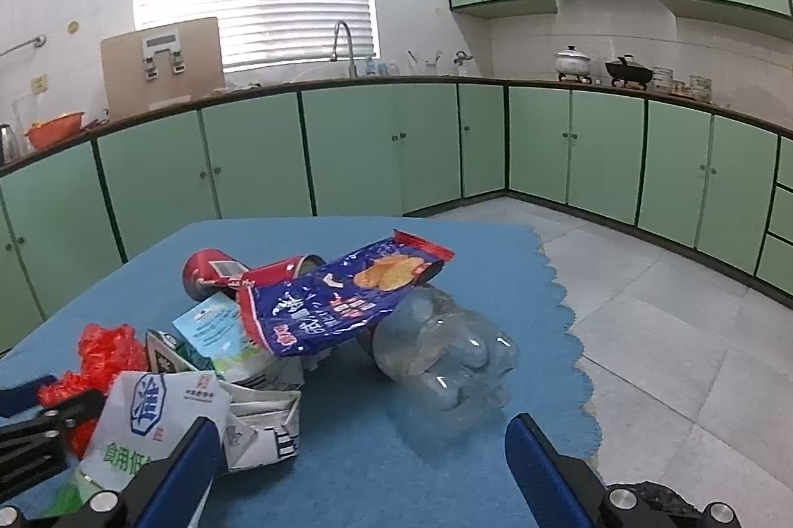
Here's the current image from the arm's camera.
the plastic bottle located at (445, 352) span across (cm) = 5.2
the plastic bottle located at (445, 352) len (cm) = 7.9
